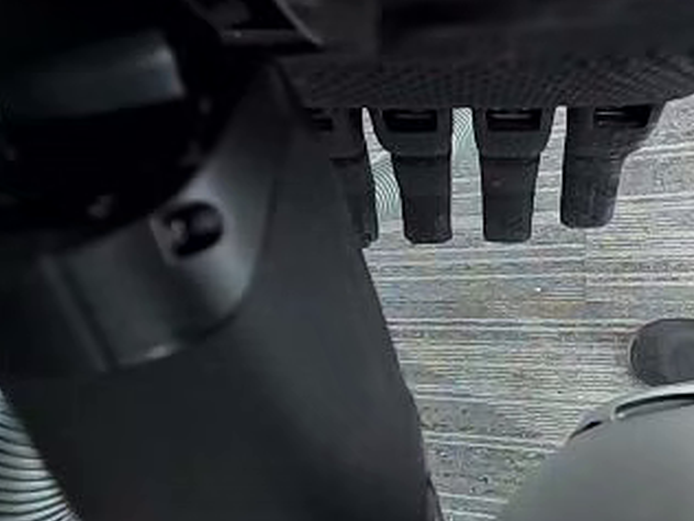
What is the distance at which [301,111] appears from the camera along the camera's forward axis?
63 mm

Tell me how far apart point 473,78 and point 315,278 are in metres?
0.03

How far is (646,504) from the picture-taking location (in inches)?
3.21

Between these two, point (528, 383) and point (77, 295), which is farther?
point (528, 383)

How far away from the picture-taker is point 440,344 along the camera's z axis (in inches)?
25.54

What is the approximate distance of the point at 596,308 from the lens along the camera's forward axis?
0.57 meters

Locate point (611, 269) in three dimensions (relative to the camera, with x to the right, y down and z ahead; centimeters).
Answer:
(23.6, 0.8, 56.6)

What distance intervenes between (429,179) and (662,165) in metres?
0.48

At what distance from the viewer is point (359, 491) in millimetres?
65

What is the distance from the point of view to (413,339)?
0.67 metres

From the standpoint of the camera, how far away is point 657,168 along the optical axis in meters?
0.55

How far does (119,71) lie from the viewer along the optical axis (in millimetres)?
57

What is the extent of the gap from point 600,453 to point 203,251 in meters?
0.07

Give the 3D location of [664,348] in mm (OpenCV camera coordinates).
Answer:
(265, 74, 518)

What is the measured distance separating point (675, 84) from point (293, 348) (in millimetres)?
57

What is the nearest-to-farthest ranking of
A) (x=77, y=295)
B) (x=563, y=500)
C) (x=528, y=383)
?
(x=77, y=295) < (x=563, y=500) < (x=528, y=383)

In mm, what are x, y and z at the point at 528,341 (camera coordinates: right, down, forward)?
(169, 77, 602)

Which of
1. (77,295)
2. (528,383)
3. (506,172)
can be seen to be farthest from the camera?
(528,383)

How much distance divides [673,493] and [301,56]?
7.2 cm

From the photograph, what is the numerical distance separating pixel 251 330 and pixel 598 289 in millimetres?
567

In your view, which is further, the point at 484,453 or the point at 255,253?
the point at 484,453

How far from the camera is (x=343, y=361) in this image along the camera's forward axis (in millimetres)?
62

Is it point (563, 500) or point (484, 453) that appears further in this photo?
point (484, 453)
